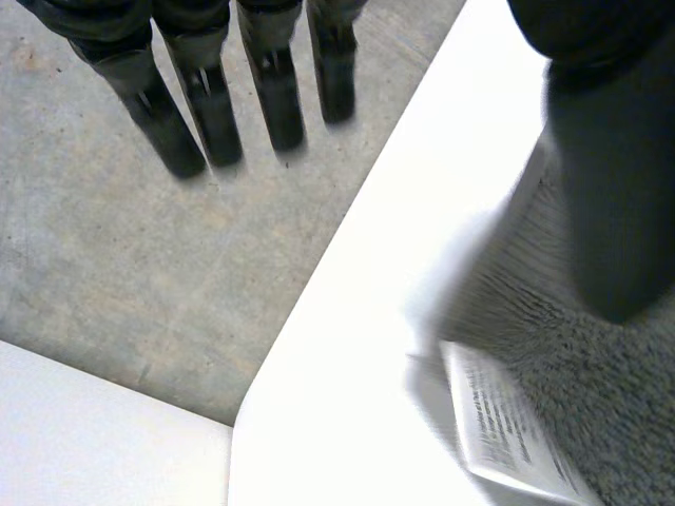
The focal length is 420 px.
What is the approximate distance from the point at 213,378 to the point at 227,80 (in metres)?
0.393

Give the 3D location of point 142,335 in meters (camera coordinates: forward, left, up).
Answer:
(0.541, 0.257, -0.104)

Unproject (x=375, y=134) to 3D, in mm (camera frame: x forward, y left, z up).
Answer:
(549, -50, 162)

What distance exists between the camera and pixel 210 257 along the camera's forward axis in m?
0.539

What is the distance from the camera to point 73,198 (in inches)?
19.32

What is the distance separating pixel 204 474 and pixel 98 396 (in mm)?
161

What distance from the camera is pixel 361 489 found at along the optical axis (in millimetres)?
232

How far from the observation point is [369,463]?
0.238 meters

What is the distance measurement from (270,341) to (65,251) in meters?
0.279

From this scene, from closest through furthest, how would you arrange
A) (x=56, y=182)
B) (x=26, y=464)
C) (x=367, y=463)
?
(x=367, y=463)
(x=26, y=464)
(x=56, y=182)

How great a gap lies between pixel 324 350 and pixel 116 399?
0.303m

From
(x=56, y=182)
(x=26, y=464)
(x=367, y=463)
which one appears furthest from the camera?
(x=56, y=182)

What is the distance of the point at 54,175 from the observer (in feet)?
1.579

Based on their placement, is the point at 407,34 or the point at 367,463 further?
the point at 407,34

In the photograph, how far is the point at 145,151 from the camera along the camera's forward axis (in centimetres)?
49.8

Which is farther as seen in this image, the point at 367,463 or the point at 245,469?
the point at 245,469

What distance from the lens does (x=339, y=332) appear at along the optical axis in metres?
0.374

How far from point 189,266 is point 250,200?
4.57 inches

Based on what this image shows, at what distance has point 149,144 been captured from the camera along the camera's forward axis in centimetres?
49.9

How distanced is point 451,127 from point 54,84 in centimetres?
44.0

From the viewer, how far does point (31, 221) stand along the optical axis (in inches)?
19.13

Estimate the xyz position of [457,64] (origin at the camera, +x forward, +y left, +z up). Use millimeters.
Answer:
(441, -127, 205)
